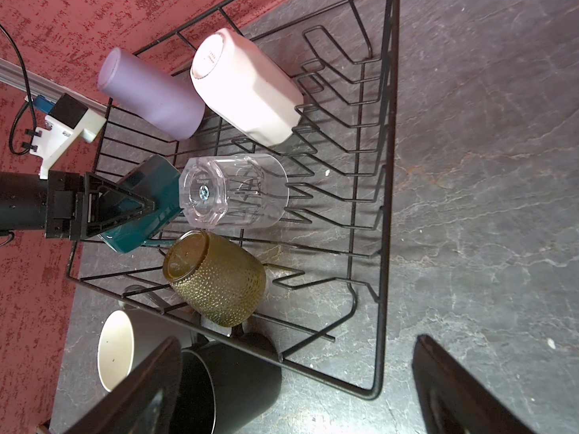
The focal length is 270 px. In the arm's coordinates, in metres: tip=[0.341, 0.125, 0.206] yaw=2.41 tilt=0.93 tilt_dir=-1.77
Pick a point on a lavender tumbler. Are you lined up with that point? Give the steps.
Lavender tumbler: at (148, 92)
Spot straight below the gripper: (407, 312)
Offset right in the image ≈ -0.289 m
Offset up in the image ≈ 0.270 m
Image right, in the arm's axes = (cos(yaw), sin(yaw)) = (cos(2.41), sin(2.41)) = (-0.744, 0.668)
Image up, in the arm's axes = (-sin(yaw), cos(yaw)) = (-0.668, -0.744)
Move = offset right × image right + offset up × image up = -0.289 × (-0.744, 0.668) + 0.270 × (-0.668, -0.744) = (0.035, -0.394) m
Target = tip + move = (0.341, 0.125) + (0.035, -0.394) = (0.376, -0.269) m
Length of the move = √(0.035² + (-0.394)²) = 0.396 m
Lined up (within 0.02 m)? 0.396 ≥ 0.02, so no
